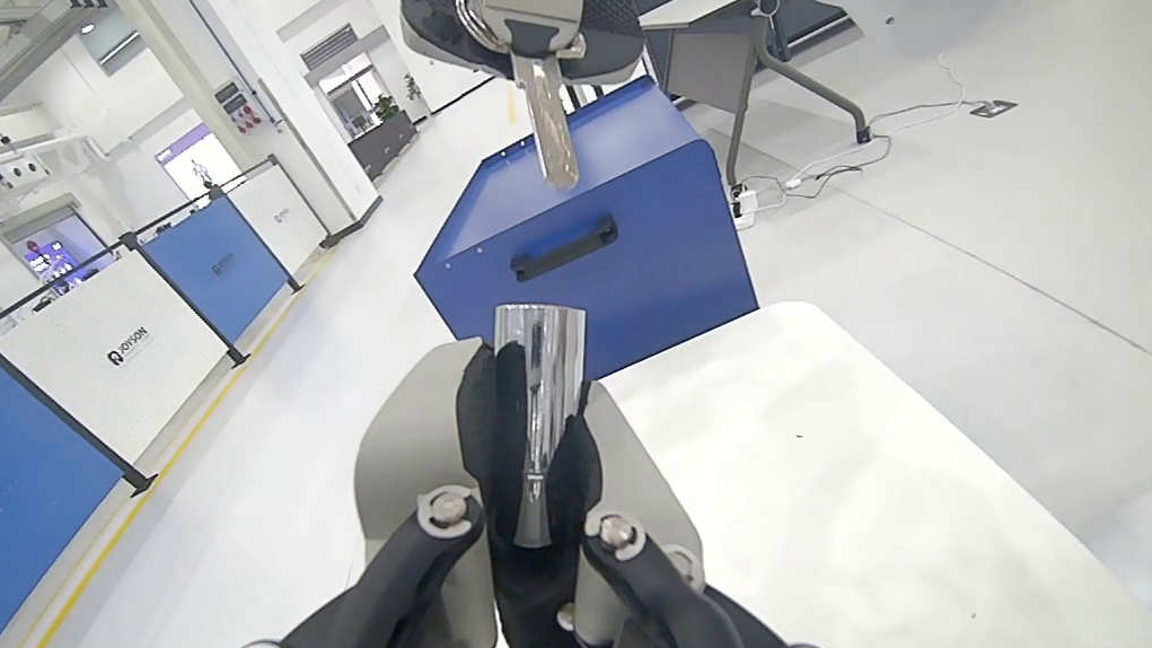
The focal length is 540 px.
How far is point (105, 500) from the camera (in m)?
2.876
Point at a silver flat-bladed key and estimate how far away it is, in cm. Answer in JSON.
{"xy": [547, 121], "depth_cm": 12.1}
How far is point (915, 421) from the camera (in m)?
0.455
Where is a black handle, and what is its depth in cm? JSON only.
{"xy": [592, 244], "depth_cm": 66.3}
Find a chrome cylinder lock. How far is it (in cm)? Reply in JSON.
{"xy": [542, 381], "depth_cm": 11.2}
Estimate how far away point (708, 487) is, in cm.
50.9
